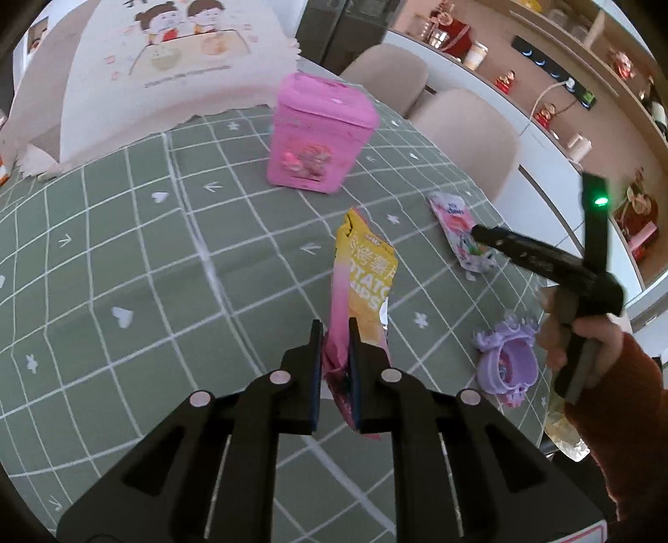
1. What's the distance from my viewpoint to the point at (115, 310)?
Around 12.1 cm.
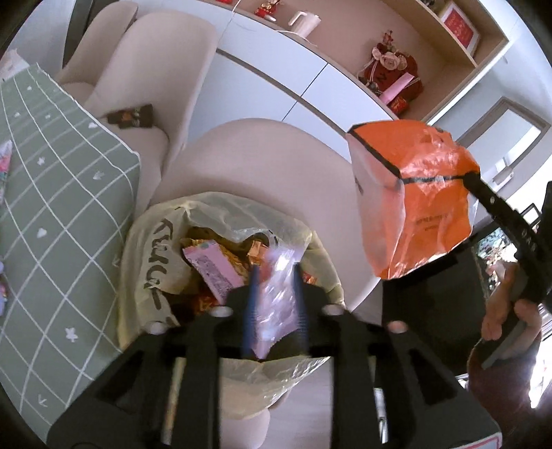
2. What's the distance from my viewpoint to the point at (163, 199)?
Around 22.5 cm.
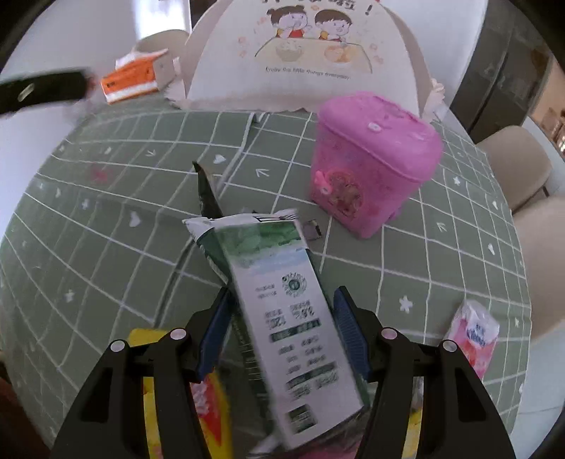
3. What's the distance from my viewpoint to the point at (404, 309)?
Around 14.8 cm.
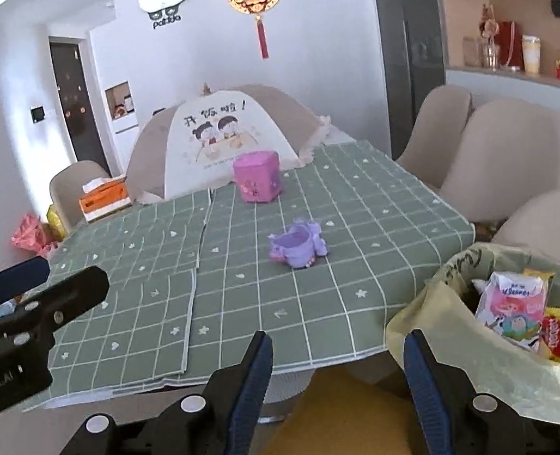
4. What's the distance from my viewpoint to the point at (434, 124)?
Around 125.8 cm.
